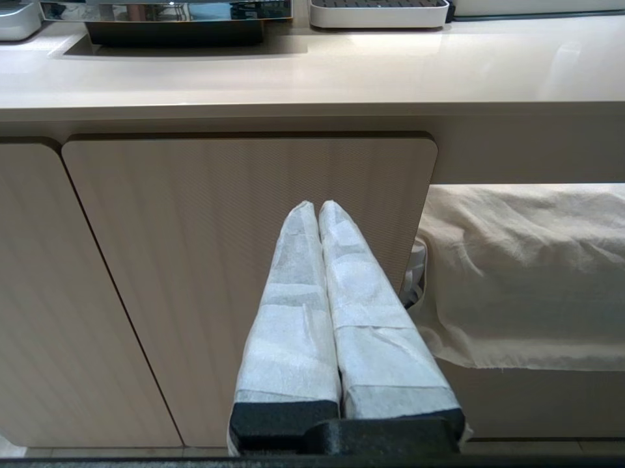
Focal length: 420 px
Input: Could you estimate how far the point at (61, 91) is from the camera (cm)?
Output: Maybe 42.9 centimeters.
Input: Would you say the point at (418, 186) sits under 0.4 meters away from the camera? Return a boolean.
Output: false
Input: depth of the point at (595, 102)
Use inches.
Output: Estimated at 17.4 inches.
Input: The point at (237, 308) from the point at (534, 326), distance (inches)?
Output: approx 22.1 inches
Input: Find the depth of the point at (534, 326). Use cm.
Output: Approximately 81.2 centimeters.
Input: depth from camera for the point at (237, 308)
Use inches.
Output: Its depth is about 24.7 inches.
